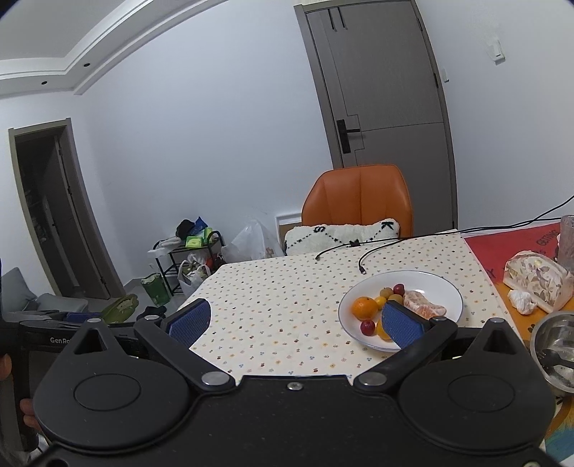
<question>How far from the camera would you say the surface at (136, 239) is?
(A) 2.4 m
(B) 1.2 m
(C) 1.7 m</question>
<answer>(A)</answer>
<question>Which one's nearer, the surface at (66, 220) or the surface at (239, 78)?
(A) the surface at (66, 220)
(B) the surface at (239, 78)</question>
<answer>(B)</answer>
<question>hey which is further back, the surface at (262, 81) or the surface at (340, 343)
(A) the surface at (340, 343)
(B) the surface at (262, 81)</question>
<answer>(B)</answer>
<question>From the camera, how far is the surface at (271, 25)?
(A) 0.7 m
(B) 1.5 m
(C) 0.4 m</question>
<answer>(B)</answer>
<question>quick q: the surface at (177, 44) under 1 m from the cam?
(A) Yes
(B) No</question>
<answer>(B)</answer>
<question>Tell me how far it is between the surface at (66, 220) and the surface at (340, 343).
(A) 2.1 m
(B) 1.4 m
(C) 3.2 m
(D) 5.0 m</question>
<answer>(C)</answer>
